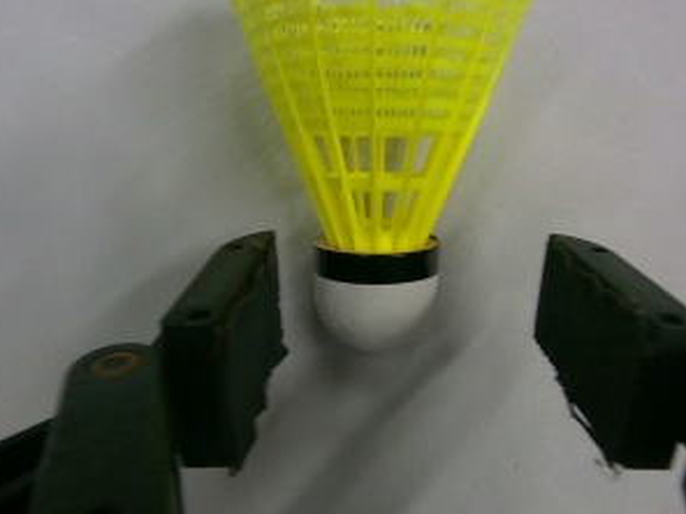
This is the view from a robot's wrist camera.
Where along the depth axis is the surface at <520, 304>, counting from the camera, in inches? Reply in plain English.
=> The camera is separated from the surface at <520, 304> by 5.0 inches.
Work out how far the surface at <8, 373> is from the camera's viewpoint. Use inches. Reply in plain English.
=> In this image, the depth of the surface at <8, 373> is roughly 4.5 inches.
what is distance of the surface at <564, 77> to the camera
Use inches. Reply in plain English.
=> The scene depth at the surface at <564, 77> is 5.1 inches.
